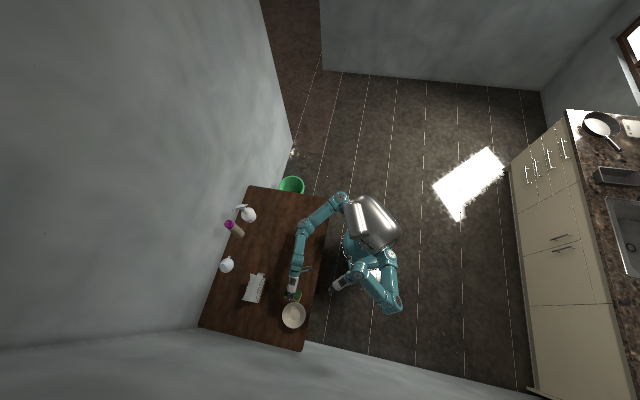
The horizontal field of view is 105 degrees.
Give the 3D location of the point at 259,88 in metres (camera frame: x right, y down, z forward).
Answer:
(-0.474, -0.874, 1.925)

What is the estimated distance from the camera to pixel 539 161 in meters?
2.251

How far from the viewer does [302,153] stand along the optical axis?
3.048 m

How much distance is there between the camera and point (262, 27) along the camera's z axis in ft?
5.934

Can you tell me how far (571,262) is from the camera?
177.2 cm

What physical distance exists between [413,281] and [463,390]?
0.924 meters

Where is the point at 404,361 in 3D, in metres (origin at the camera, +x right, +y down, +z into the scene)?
(0.721, 1.379, 2.098)

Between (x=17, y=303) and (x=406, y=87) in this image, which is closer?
(x=17, y=303)

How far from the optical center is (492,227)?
2542 mm

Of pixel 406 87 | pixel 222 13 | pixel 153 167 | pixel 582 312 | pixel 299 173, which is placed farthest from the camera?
pixel 406 87

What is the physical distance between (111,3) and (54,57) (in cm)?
27.3

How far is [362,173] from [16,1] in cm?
261.1

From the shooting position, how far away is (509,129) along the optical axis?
304.2 centimetres

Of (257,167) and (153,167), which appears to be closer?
(153,167)

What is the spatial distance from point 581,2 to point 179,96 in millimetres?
3729

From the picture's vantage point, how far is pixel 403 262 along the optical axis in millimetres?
2440

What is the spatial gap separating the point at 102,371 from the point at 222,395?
0.329 metres

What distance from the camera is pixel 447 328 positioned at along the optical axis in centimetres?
218.4

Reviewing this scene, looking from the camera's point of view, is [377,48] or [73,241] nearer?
[73,241]

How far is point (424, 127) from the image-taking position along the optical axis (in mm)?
3120

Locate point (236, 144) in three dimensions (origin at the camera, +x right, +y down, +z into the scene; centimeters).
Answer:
(-58.3, -38.7, 171.5)

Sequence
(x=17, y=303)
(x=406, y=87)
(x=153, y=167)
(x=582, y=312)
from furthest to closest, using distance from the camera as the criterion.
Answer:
(x=406, y=87) → (x=582, y=312) → (x=153, y=167) → (x=17, y=303)

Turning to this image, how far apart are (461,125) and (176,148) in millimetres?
3215
